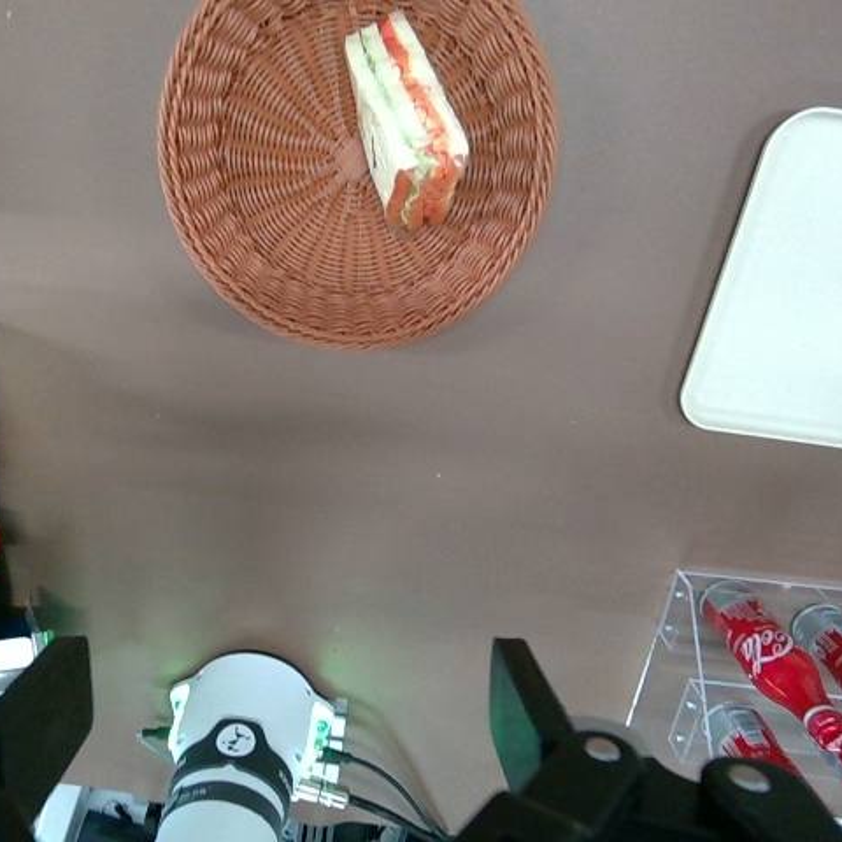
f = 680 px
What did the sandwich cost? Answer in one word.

Unknown

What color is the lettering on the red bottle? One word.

White

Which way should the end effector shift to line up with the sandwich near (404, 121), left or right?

right

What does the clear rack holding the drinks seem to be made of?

It seems to be made of transparent plastic, such as acrylic.

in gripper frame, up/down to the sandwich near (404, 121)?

205 mm up

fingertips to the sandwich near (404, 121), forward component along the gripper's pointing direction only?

319 mm

